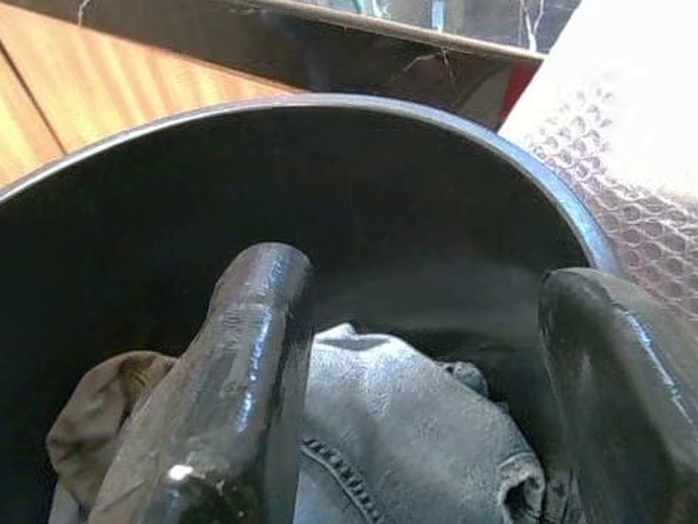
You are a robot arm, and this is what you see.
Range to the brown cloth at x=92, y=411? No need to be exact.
0.33m
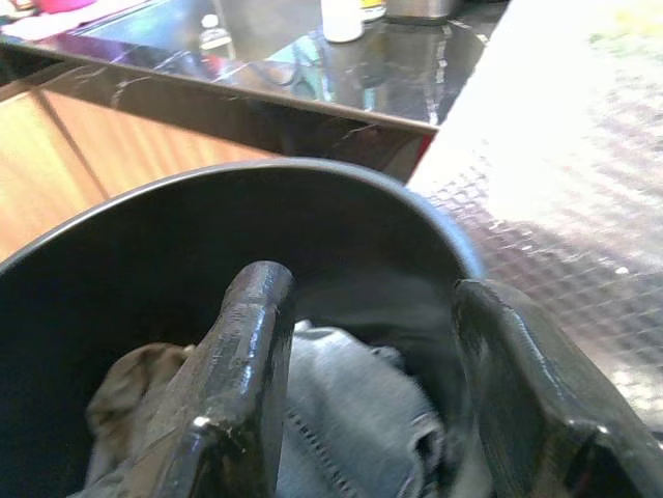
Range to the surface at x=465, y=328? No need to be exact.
0.09m
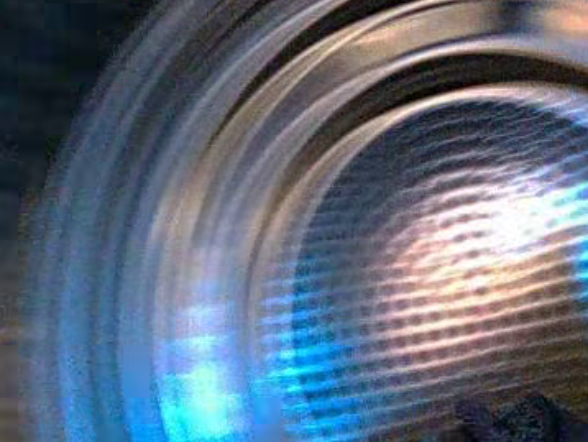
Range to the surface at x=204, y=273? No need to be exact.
0.51m
